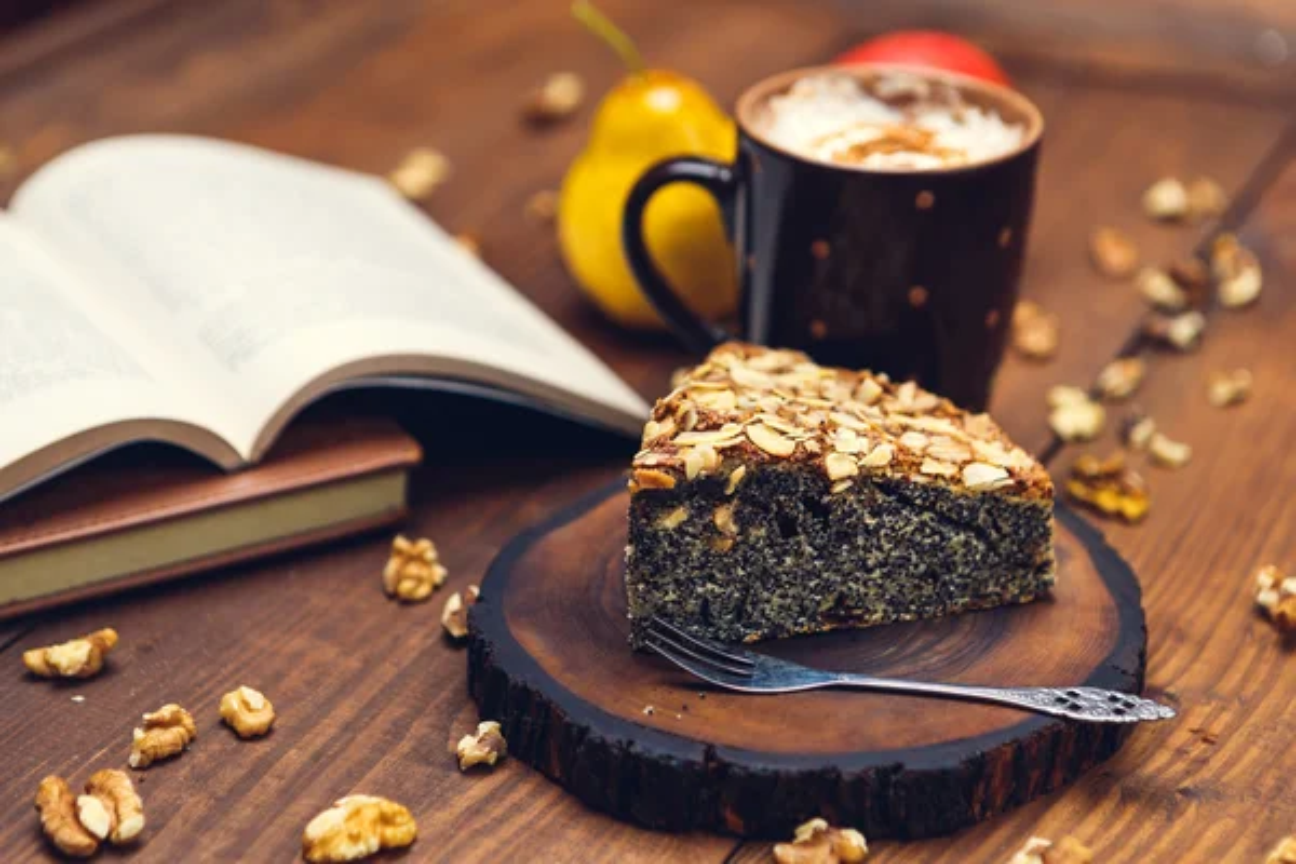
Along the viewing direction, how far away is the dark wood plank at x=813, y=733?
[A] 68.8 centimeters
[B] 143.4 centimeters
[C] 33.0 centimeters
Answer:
A
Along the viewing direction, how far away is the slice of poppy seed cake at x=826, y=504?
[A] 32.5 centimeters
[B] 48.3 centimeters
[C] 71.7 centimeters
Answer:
C
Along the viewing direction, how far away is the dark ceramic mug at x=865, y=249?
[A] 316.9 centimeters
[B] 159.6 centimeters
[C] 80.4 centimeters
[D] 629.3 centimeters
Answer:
C
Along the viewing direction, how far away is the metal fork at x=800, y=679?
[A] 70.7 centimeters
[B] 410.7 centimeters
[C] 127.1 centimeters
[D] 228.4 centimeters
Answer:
A
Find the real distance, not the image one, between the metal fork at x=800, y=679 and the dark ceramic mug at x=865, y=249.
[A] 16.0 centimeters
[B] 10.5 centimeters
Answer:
A
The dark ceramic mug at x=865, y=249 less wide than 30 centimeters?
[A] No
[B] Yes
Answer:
B
